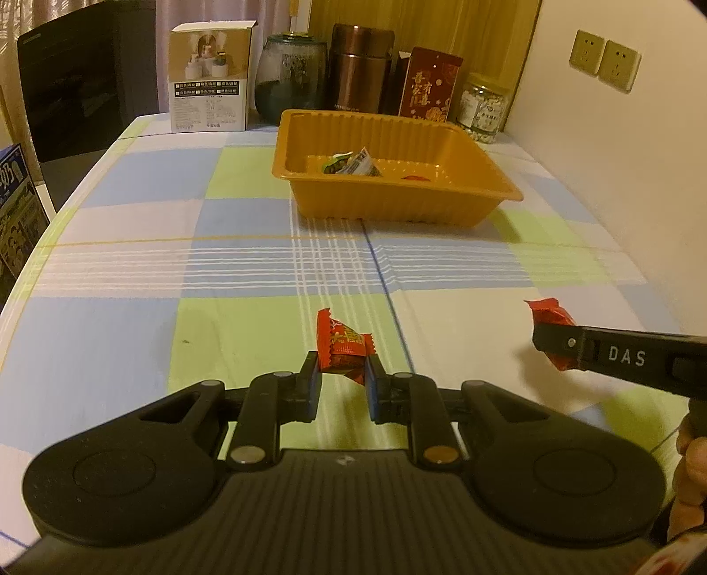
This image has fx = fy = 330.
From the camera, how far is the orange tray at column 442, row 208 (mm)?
343 millimeters
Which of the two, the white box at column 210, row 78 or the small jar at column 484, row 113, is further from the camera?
the small jar
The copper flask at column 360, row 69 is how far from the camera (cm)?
48.3 centimeters
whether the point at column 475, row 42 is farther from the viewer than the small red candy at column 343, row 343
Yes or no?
yes
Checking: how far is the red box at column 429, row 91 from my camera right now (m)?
0.535 meters
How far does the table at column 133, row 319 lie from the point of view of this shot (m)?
0.226 meters
